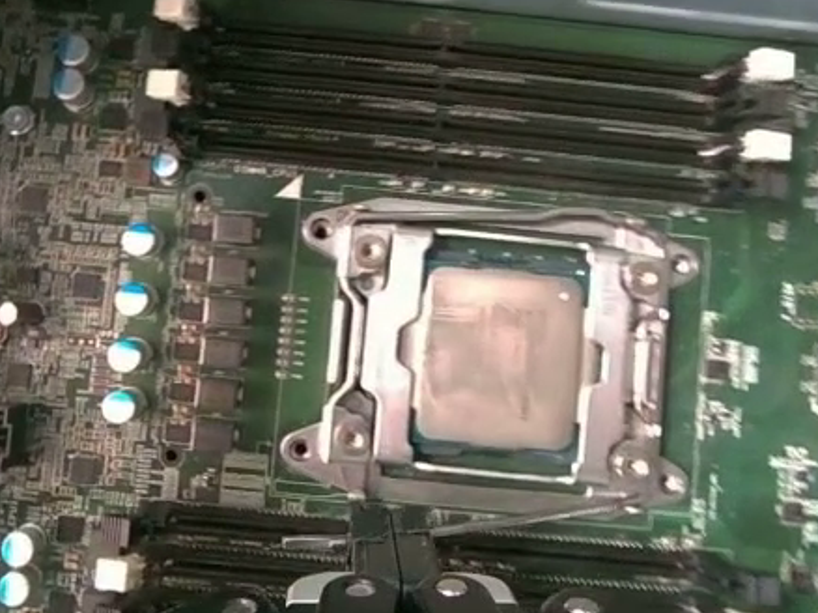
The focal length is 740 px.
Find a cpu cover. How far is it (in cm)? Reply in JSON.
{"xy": [374, 359], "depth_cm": 18.3}
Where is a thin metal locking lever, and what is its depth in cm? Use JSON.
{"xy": [527, 520], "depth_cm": 18.4}
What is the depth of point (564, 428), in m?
0.180
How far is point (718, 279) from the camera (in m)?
0.192
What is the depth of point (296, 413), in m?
0.187
